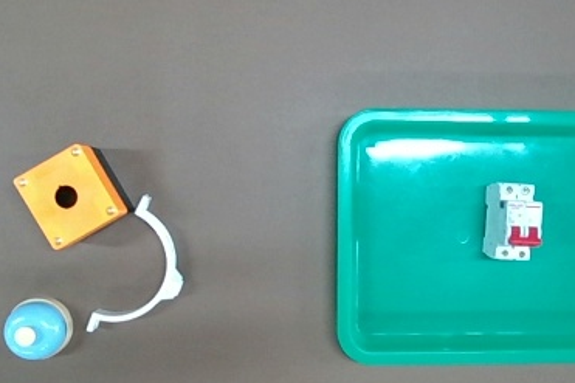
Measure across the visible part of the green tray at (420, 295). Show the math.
Physical span ≈ 25.9 cm
Edge pixels: (495, 112), (495, 362)
Span in pixels = 362 - 112 = 250 px
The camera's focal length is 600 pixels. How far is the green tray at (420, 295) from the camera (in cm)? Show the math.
Depth = focal length × physical span / span in pixels = 600 × 25.9 / 250 = 62.2 cm
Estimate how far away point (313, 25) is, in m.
0.628
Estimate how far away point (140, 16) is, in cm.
62.0
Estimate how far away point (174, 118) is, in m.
0.626
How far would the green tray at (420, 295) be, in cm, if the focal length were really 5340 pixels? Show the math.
Depth = focal length × physical span / span in pixels = 5340 × 25.9 / 250 = 553.2 cm
